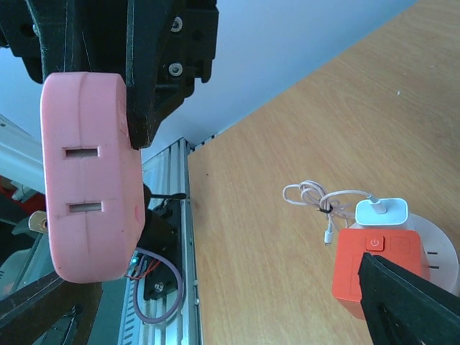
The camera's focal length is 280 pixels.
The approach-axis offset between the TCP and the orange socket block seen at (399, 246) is 9.4 cm.
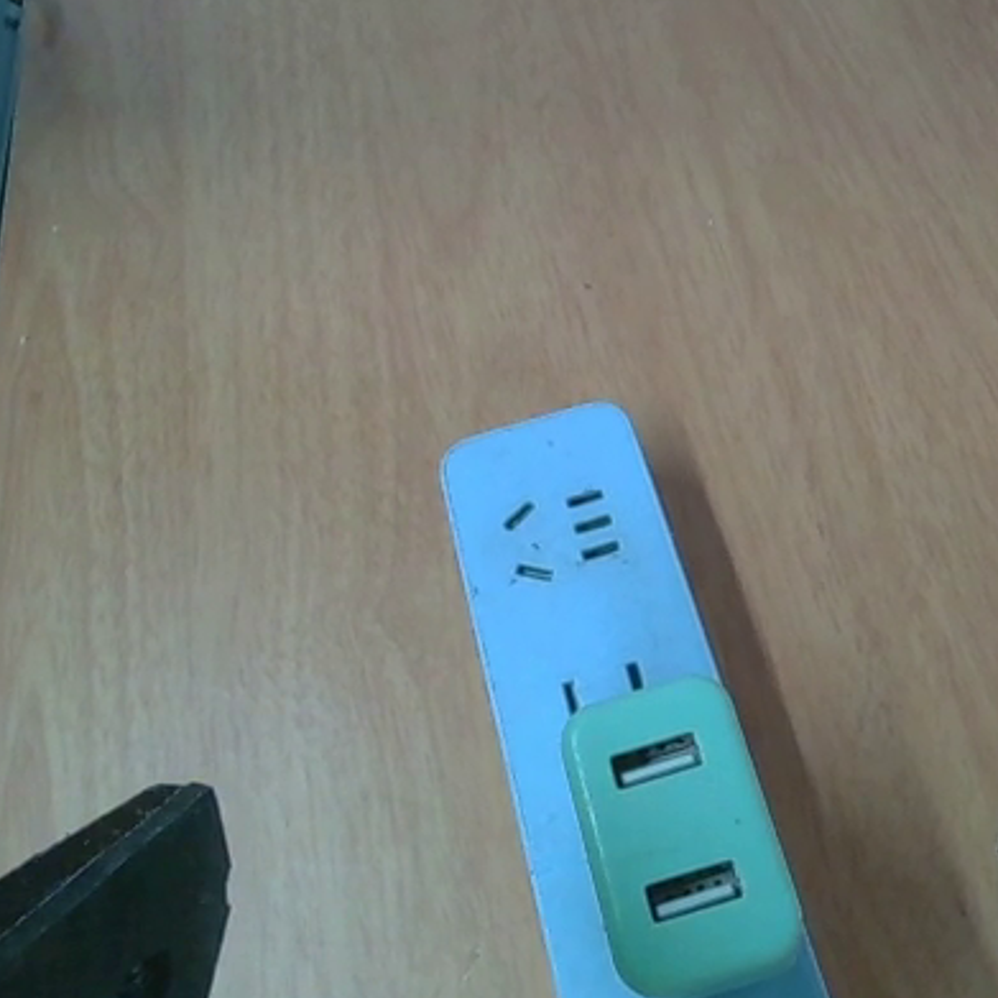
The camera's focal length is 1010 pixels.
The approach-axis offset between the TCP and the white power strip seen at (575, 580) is 10.4 cm.
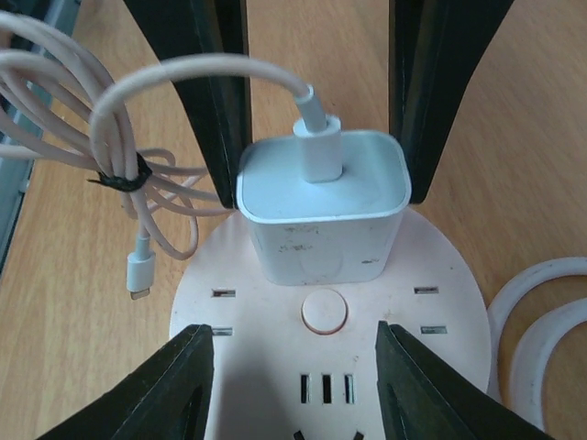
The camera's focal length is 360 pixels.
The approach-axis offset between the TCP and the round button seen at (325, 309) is 1.8 cm.
